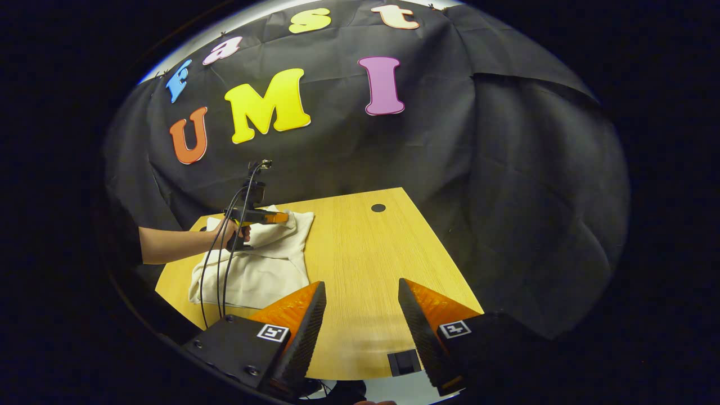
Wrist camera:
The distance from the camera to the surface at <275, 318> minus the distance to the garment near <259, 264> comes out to -37.0 centimetres.
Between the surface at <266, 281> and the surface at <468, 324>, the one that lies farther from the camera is the surface at <266, 281>.
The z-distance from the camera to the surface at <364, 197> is 77.6 centimetres.
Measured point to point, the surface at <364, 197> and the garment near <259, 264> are 51.6 centimetres apart.
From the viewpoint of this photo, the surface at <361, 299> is 35.3 centimetres away.
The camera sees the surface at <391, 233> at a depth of 55.8 centimetres.
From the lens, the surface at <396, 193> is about 78.2 centimetres away.
